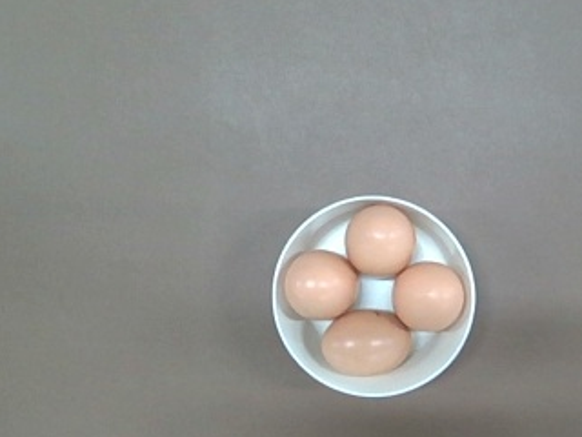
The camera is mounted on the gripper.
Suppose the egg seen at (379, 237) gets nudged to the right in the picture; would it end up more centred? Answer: no
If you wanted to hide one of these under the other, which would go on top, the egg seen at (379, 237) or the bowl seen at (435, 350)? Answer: the bowl
